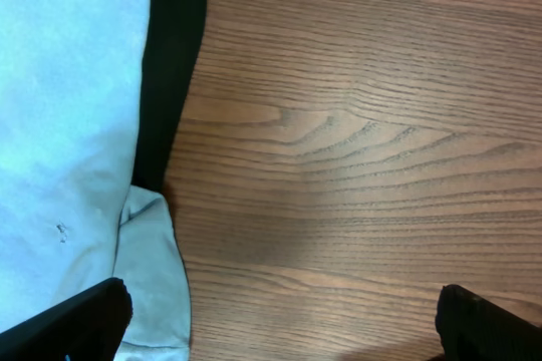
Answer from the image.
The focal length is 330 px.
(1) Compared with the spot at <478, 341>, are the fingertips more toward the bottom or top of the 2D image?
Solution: Top.
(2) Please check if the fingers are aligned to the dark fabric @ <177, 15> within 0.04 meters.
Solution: No.
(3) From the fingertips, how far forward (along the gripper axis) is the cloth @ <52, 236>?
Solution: 11.1 centimeters.
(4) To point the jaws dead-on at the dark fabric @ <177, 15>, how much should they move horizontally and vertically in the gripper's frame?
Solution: Left by 7.2 centimeters, up by 7.7 centimeters.
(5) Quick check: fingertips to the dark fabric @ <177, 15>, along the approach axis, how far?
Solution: 17.5 centimeters.
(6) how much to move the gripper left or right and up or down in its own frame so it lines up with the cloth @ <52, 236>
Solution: Left by 15.8 centimeters, down by 5.9 centimeters.
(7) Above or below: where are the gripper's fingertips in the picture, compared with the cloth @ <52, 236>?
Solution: Below.
